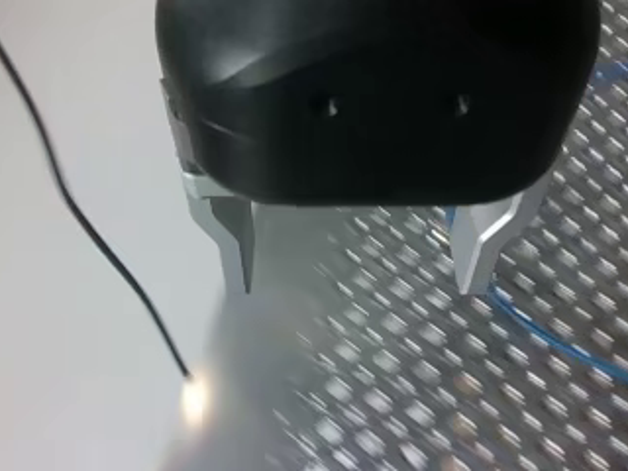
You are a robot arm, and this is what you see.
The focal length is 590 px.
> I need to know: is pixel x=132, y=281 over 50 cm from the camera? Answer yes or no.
no
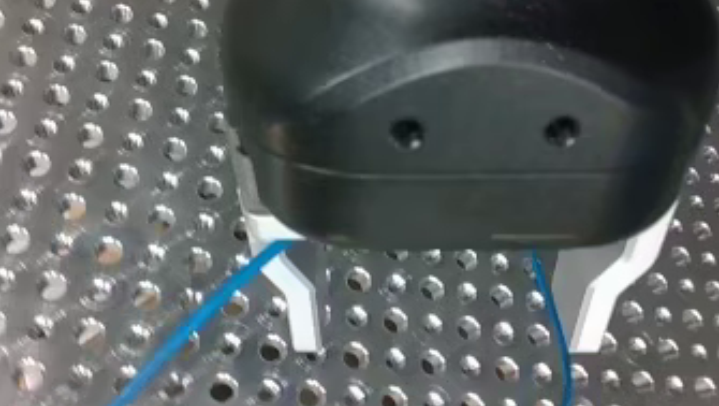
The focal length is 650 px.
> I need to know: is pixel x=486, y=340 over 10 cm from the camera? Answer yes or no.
yes
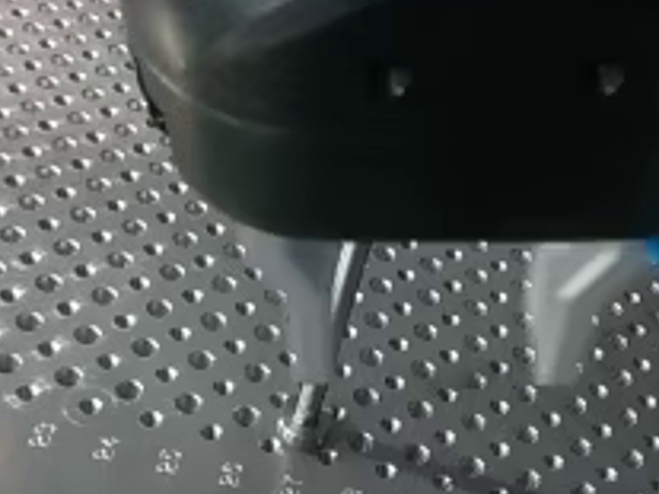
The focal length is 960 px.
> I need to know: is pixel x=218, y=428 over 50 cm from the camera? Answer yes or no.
no
